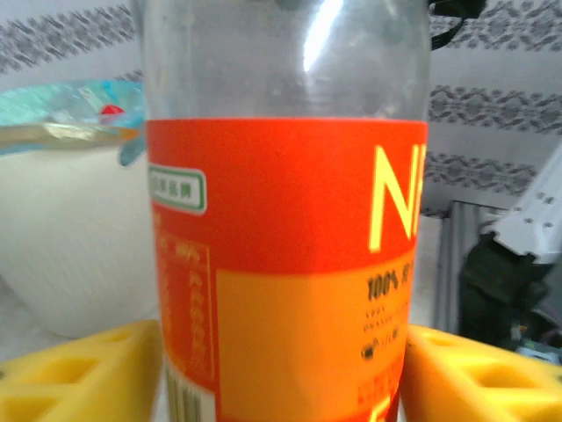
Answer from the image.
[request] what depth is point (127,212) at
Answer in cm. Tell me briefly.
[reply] From the viewpoint of this photo, point (127,212) is 42.5cm away.
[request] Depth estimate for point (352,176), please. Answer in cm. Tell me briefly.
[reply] From the viewpoint of this photo, point (352,176) is 5.8cm away.
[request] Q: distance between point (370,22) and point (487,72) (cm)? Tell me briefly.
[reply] The distance of point (370,22) from point (487,72) is about 66.4cm.
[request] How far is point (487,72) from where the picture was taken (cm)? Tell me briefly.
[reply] The range from the camera to point (487,72) is 58.8cm.
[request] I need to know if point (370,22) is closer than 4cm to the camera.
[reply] No
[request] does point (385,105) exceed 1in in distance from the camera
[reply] Yes
